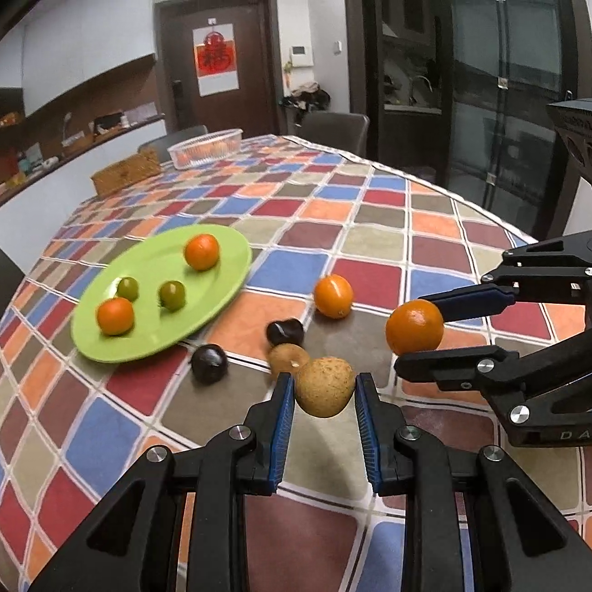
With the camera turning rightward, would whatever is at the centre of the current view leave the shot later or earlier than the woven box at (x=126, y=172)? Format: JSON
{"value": "later"}
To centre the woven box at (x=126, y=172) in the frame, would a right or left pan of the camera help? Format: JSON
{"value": "left"}
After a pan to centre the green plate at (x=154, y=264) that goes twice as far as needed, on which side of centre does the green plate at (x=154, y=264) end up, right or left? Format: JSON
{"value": "right"}
